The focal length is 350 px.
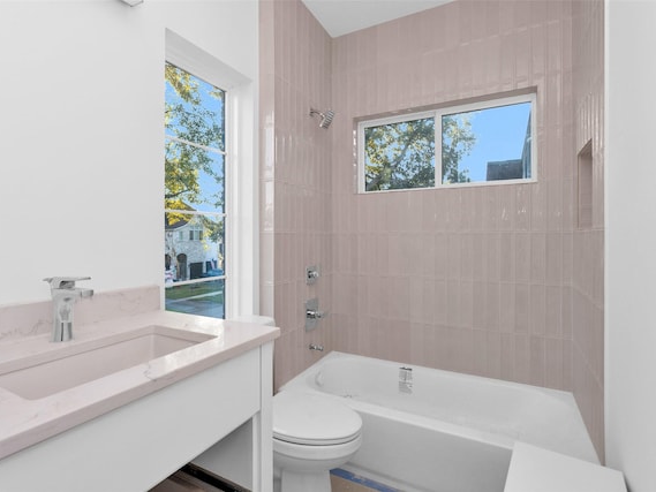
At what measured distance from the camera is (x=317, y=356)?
245 centimetres

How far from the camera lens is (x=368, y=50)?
2541 mm

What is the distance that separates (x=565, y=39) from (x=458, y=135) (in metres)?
0.74

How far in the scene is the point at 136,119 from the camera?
1301 mm

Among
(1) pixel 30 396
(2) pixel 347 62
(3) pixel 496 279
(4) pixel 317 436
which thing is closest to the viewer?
(1) pixel 30 396

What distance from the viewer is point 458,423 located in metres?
2.13

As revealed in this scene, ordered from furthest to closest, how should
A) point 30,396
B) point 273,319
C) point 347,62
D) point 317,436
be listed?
1. point 347,62
2. point 273,319
3. point 317,436
4. point 30,396

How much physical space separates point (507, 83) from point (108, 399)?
249 cm

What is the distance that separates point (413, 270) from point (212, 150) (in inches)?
58.9

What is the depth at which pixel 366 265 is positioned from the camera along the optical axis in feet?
8.48

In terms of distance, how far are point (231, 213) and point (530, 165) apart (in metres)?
1.84

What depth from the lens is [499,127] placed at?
2299mm

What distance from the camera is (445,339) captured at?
2.34m

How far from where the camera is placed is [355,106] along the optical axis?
8.51 feet

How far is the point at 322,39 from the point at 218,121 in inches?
46.0

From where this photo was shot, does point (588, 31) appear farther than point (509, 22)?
No

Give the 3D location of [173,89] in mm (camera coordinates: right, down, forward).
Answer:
(-710, -720, 1596)

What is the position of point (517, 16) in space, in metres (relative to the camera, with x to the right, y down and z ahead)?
(1.13, -1.38, 2.11)

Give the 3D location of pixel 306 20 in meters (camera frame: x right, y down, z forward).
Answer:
(-0.14, -1.49, 2.30)

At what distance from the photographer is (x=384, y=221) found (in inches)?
99.1

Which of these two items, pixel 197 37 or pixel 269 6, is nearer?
pixel 197 37

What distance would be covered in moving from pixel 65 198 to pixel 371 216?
1861mm

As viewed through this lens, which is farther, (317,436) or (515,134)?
(515,134)
